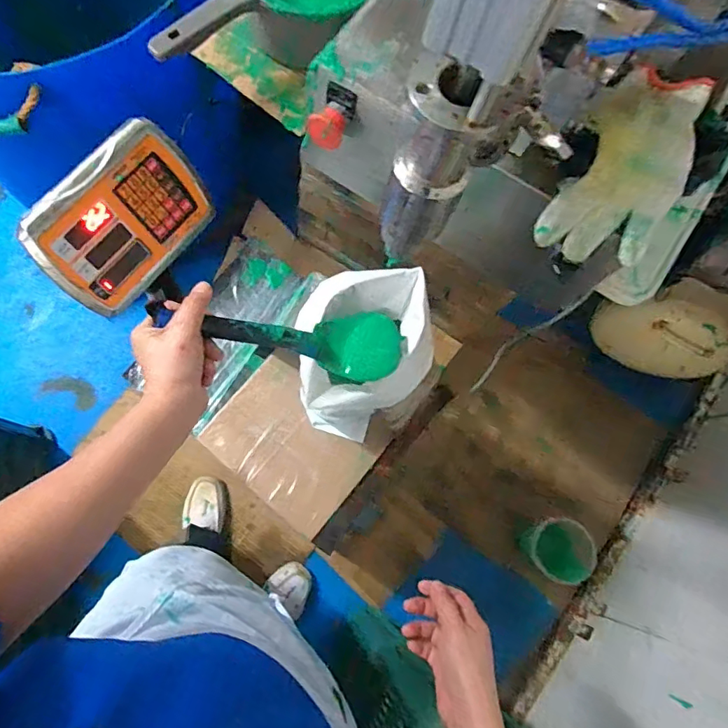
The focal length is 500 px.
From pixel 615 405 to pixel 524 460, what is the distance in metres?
0.250

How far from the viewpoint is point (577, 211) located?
1.446 feet

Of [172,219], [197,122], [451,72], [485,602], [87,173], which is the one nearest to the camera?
[451,72]

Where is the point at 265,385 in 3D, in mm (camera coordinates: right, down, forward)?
(-156, 32, 733)

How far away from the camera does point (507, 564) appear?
1.299 meters

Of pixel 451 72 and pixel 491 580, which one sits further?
pixel 491 580

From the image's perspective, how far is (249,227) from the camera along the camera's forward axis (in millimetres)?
1216

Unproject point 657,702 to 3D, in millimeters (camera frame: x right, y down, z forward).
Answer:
(485, 581, 946)

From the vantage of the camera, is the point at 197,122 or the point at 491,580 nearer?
the point at 197,122

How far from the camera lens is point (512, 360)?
1.343 m

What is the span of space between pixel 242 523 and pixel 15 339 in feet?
2.608

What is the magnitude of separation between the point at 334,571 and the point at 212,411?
0.603m

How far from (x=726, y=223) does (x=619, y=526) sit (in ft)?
2.405

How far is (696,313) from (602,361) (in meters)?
0.229

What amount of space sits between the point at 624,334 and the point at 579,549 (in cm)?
49.6

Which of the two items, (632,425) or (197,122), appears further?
(632,425)

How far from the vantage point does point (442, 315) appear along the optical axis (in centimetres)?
106.8

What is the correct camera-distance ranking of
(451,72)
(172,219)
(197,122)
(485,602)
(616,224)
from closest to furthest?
1. (451,72)
2. (616,224)
3. (172,219)
4. (197,122)
5. (485,602)

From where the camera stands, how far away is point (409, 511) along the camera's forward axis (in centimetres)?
125.8

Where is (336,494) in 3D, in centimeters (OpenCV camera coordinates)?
(-4.9, 18.9, 71.9)

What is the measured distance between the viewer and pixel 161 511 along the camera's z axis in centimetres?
113.3

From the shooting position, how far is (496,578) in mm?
1291

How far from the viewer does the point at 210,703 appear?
0.271 meters
